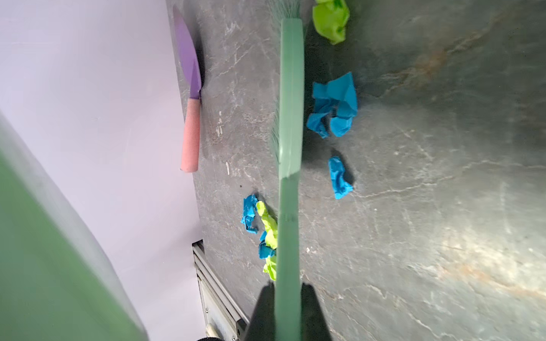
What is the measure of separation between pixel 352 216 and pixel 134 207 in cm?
48.2

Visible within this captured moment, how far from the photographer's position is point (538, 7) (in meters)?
0.084

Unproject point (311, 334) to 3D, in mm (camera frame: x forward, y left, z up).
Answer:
(72, -11, -41)

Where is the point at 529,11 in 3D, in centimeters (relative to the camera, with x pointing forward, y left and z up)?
(8.7, -9.4, 5.5)

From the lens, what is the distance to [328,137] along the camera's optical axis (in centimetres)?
18.5

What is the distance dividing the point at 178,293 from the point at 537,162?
2.260ft

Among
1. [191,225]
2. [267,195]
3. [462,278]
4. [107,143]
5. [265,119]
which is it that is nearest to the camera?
[462,278]

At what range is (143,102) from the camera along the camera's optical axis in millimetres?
488

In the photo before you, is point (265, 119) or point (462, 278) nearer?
point (462, 278)

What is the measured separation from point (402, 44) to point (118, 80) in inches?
19.04

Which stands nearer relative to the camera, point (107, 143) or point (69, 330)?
point (69, 330)

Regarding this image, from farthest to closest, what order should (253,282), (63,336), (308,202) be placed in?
1. (253,282)
2. (308,202)
3. (63,336)

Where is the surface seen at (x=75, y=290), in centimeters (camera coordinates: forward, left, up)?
(7.4, 5.3, -3.0)

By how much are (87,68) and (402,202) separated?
20.05 inches

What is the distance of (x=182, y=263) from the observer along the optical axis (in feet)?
2.051

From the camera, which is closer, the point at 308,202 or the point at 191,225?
the point at 308,202

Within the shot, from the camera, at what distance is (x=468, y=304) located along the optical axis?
0.436 ft

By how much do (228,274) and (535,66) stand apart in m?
0.454

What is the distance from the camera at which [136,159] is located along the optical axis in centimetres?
50.9

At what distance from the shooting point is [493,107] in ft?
0.337

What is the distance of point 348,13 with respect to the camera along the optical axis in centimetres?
14.0

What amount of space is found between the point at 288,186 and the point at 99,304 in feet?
0.236

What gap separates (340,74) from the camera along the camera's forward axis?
0.163 metres
